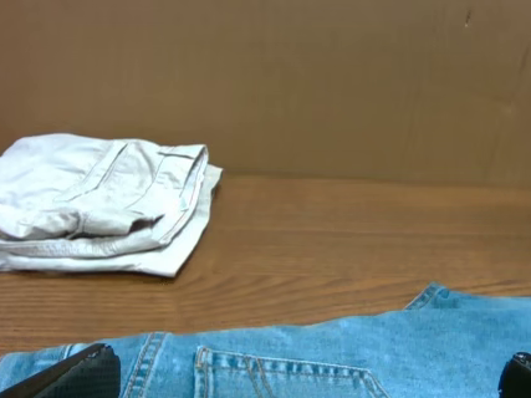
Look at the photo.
From the hand's current position, the off-white cloth seen at (78, 204) is to the left.
The side offset from the fingertips to the jeans seen at (377, 379) works out to 4.8 cm right.
The forward distance from the fingertips along the tool axis to the jeans seen at (377, 379) is 14.8 cm.
In the gripper's frame, the jeans seen at (377, 379) sits relative to its pointing line, up or down, at 16.3 cm down.
